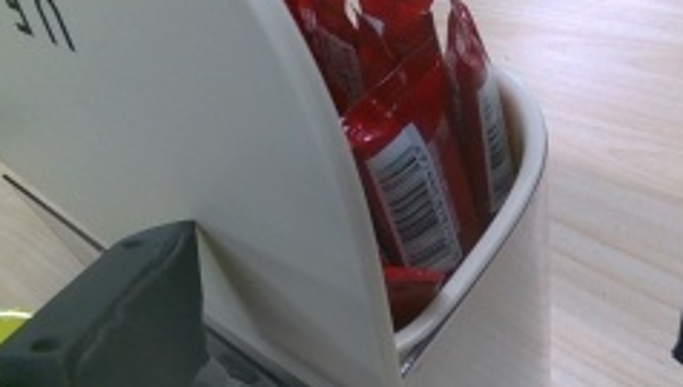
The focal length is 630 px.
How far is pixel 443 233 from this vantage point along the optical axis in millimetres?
120

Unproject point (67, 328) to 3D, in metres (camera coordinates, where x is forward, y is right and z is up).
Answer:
(0.065, -0.028, -0.014)

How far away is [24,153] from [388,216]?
0.093 meters

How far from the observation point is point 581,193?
0.278 m

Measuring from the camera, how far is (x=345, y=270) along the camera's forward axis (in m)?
0.080

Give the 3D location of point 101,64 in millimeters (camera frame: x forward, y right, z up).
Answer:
(99, -37, 20)

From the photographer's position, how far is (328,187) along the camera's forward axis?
0.239 ft

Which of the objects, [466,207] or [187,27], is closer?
[187,27]

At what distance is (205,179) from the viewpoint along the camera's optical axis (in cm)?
9.0

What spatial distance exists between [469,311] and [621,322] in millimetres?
156

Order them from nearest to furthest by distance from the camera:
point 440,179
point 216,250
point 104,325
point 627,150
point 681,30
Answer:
point 104,325
point 216,250
point 440,179
point 627,150
point 681,30

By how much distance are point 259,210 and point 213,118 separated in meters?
0.014

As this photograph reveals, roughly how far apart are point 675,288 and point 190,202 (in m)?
0.211

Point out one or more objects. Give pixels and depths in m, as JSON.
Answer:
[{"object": "white panel", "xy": [99, 55], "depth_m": 0.099}]

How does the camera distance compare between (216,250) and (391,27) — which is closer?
(216,250)

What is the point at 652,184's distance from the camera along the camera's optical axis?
27.0cm

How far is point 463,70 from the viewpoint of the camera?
0.112 metres

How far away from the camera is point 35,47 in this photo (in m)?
0.114
